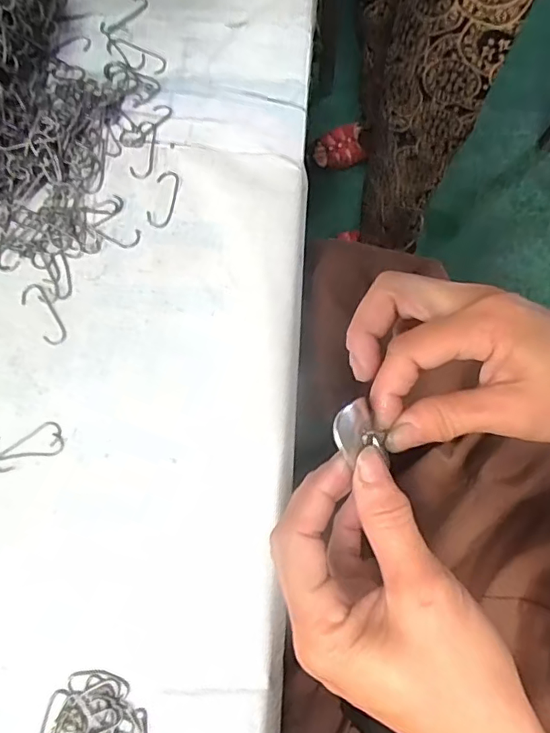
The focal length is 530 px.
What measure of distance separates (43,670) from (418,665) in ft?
0.707

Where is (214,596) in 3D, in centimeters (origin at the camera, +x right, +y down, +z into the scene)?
(-3.4, 12.9, 30.5)

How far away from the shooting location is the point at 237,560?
0.310 meters

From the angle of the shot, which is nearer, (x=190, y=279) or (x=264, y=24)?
(x=190, y=279)

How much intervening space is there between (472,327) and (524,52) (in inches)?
55.14

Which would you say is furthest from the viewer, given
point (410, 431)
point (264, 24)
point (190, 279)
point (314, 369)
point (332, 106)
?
point (332, 106)

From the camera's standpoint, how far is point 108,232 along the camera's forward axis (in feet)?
1.158

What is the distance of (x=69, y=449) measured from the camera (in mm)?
324

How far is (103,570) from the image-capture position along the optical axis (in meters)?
0.309

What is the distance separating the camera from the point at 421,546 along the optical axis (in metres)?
0.199

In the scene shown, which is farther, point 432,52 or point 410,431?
point 432,52

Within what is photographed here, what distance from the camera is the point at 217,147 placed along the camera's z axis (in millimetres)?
365

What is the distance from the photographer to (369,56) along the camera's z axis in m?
0.935

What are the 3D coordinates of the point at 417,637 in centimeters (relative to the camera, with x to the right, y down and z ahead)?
(4.9, 9.3, 18.5)

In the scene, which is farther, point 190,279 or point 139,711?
point 190,279

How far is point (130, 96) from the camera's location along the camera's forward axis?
1.222 ft

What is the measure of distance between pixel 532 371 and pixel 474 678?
4.49 inches

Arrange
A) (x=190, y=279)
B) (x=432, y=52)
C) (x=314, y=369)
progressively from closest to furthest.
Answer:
(x=190, y=279), (x=314, y=369), (x=432, y=52)

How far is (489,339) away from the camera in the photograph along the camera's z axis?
216 mm

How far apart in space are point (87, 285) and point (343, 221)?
0.963m

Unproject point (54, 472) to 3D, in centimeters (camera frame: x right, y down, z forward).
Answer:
(-13.0, 6.2, 32.1)

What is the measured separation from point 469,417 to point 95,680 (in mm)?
242

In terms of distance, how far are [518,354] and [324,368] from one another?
0.292 meters
